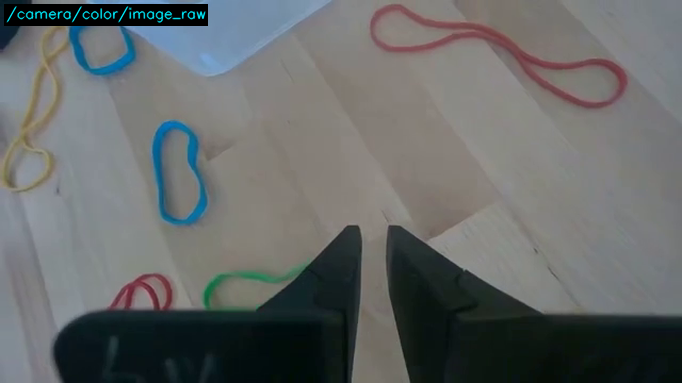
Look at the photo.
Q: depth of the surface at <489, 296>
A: about 6.4cm
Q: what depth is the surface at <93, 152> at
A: about 24.8cm
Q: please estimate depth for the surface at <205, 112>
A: about 23.6cm
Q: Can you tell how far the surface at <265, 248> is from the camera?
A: about 20.5cm
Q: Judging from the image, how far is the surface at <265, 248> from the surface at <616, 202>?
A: about 18.8cm
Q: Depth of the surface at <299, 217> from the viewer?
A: about 20.5cm
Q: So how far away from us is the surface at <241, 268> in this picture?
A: about 20.6cm
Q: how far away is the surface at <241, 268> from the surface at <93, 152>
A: about 14.7cm
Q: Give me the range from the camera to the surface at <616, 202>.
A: about 17.3cm
